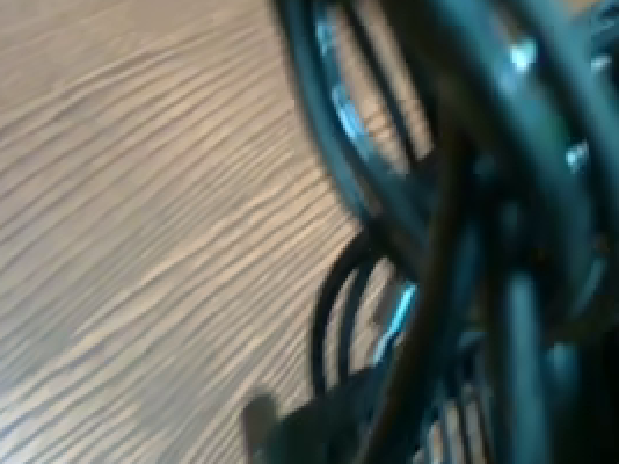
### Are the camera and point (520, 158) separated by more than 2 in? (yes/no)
Yes.

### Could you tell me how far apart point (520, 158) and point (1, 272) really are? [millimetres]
374 mm.

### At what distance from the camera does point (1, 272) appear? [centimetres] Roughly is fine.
41 cm.

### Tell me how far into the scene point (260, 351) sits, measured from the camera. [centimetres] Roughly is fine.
43 cm.

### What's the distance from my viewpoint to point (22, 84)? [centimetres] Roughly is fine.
49 cm.

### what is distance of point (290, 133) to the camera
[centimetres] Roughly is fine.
55 cm.

